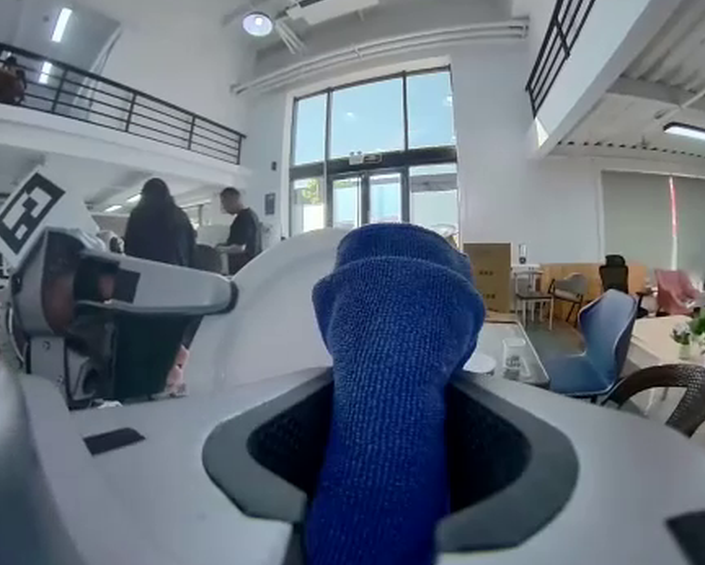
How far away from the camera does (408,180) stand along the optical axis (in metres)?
4.17

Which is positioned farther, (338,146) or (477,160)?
(338,146)

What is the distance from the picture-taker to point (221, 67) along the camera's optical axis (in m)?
4.05

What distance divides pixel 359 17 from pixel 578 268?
6294 millimetres

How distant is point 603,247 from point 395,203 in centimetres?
370.6

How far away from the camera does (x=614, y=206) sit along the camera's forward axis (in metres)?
2.53

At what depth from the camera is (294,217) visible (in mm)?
5268

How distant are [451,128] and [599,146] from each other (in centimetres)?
263.9

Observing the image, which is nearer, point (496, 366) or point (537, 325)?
point (496, 366)

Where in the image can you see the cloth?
(387, 392)

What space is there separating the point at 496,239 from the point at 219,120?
6170 mm

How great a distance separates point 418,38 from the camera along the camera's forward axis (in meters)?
3.02

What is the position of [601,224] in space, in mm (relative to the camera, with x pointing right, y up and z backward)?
(3918, 792, -2659)

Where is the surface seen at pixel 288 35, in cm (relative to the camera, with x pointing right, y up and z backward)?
(-152.7, 485.2, -350.9)

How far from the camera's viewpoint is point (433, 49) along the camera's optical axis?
126.67 inches

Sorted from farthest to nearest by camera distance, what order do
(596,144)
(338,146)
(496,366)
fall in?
(338,146) > (596,144) > (496,366)

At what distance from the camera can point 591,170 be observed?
8.435ft

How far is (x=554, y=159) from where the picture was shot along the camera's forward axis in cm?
282.0
